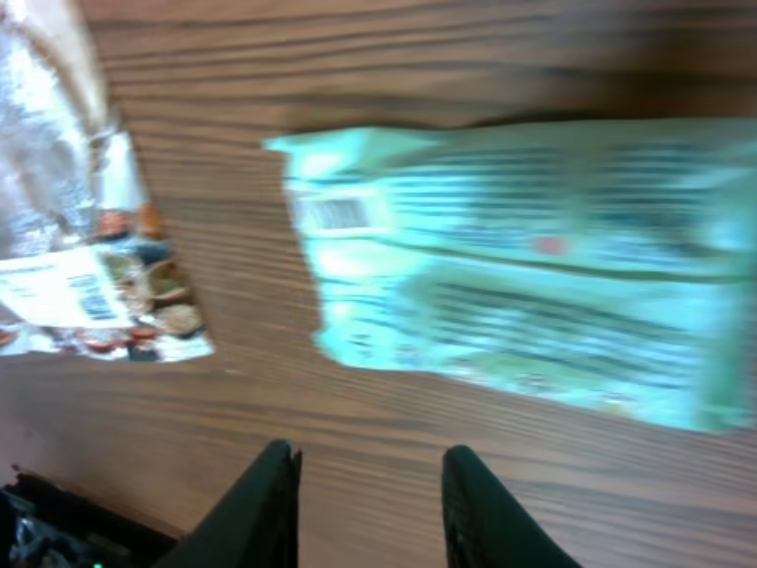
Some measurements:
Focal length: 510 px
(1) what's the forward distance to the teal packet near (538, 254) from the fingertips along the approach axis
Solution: I'd say 39 millimeters.
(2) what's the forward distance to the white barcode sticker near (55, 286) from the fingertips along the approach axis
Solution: I'd say 117 millimeters.
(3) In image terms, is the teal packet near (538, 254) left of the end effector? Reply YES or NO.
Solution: NO
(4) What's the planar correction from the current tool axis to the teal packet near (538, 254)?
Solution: Shift 36 millimeters to the right and 27 millimeters up.
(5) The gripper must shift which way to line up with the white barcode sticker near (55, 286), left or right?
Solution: My answer: left.
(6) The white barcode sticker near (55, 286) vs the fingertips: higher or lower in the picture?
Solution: The white barcode sticker near (55, 286) is higher in the picture.
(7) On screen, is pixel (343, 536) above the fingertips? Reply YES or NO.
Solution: NO.
